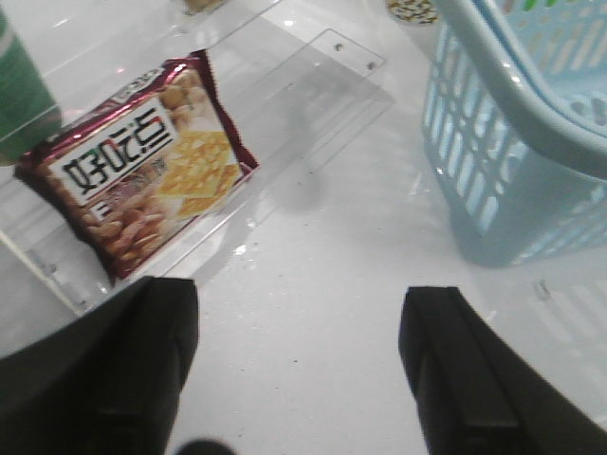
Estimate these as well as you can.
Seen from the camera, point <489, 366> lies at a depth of 0.083m.
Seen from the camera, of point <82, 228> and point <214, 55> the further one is point <214, 55>.
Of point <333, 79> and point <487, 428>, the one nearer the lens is point <487, 428>.
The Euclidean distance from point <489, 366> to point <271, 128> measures 0.398m.
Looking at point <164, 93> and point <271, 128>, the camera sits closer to point <164, 93>.
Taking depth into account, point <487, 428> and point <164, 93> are 0.296m apart.
